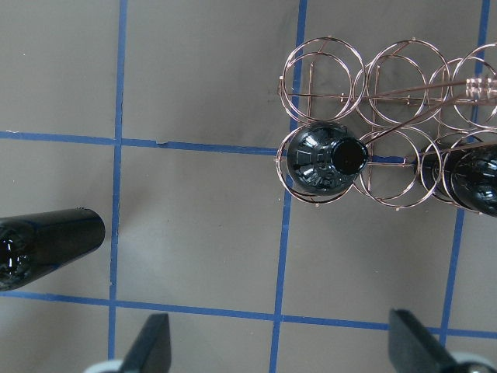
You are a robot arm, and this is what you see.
Question: Moving forward 50 centimetres along where it's aimed, does the hand stay short of the bottle at (39,242)?
Answer: no

Question: What lateral correction lines the TCP up with the bottle at (39,242)?
Answer: 22.7 centimetres to the left

